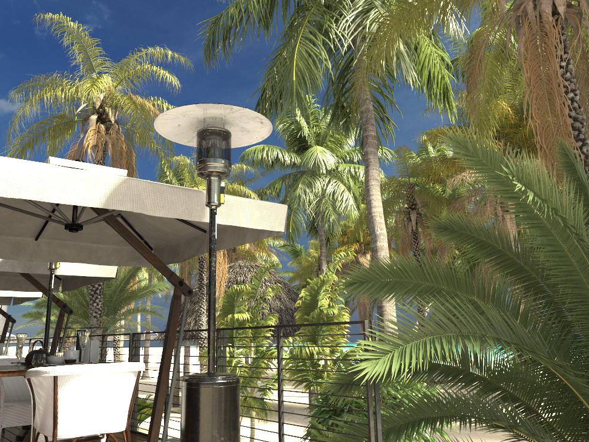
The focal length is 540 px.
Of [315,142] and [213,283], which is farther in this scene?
[315,142]

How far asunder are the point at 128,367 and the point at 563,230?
11.2ft

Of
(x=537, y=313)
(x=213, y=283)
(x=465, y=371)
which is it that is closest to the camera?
(x=213, y=283)

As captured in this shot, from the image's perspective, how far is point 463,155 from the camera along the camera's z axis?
14.6 ft

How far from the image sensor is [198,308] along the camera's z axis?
2031cm

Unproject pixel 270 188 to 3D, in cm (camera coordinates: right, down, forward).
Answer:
(-129, -180, 2917)

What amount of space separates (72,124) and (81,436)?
17.5m

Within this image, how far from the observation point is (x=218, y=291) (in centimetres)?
2102

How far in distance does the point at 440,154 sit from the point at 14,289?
32563mm

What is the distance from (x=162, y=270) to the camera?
4579 mm

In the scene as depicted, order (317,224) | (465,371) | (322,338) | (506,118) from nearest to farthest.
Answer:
(465,371) < (322,338) < (506,118) < (317,224)

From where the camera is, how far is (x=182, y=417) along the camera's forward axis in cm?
278

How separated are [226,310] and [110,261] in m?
7.17

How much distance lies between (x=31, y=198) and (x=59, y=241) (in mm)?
2521

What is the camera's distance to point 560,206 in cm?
341

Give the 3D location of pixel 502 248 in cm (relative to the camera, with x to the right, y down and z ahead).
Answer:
(199, 26, 516)

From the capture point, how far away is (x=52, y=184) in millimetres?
2993

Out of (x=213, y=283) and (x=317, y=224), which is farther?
(x=317, y=224)

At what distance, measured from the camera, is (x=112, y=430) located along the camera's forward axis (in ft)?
10.0

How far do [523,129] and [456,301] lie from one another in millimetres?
14957

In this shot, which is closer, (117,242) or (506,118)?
(117,242)

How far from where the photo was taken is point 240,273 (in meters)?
23.0

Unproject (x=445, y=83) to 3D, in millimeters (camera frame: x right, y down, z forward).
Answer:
(3737, -3403, 13181)
